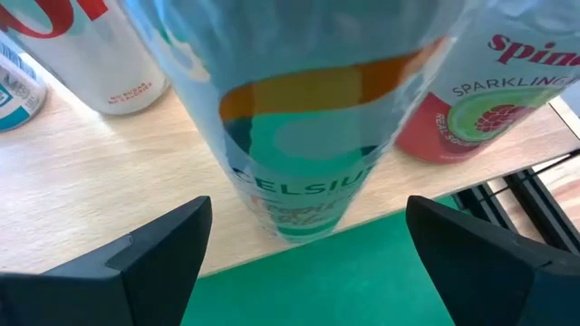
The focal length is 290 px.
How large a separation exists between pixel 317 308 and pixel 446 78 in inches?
9.54

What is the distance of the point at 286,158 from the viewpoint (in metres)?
0.065

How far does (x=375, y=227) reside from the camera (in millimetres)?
311

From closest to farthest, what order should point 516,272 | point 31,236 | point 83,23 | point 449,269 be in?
1. point 516,272
2. point 449,269
3. point 83,23
4. point 31,236

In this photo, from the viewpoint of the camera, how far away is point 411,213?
0.106 metres

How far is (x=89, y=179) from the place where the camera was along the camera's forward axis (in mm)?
180

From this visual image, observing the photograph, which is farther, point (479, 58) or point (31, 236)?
point (31, 236)

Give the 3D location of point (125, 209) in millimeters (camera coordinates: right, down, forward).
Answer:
(-97, 28, 173)

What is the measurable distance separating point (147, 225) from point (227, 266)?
3.67 inches

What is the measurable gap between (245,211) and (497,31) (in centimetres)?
14.0

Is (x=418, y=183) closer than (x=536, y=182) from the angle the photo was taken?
Yes

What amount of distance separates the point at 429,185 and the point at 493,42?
97 millimetres

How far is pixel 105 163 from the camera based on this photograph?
0.185 metres

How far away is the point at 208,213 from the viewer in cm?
10.3

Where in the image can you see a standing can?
(304, 118)

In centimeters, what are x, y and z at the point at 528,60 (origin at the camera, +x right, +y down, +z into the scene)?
(7.7, -3.3, 9.4)

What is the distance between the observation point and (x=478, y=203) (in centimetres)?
30.4

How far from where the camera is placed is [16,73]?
7.14 inches
